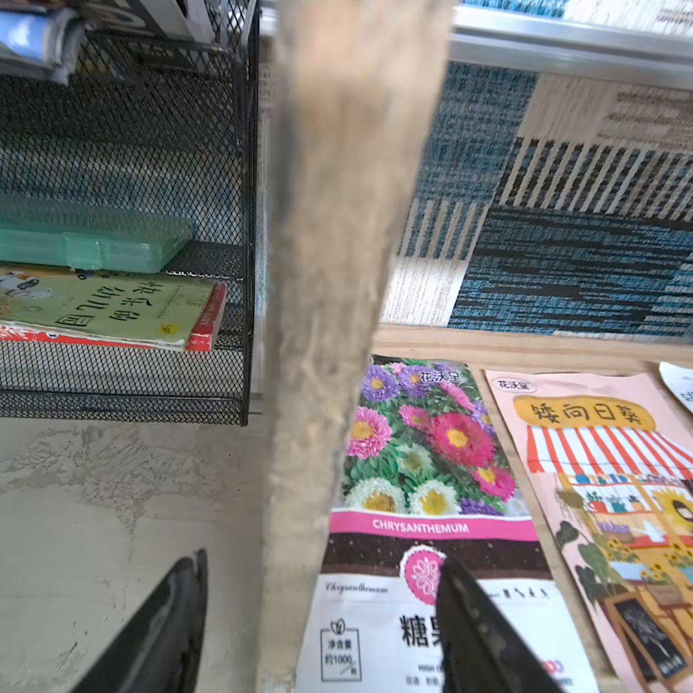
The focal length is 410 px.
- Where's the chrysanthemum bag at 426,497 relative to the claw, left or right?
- Right!
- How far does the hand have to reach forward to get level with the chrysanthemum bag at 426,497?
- 0.085 m more.
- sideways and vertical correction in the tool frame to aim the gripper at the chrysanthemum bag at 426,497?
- The gripper should go 0.051 m to the right and 0.065 m down.
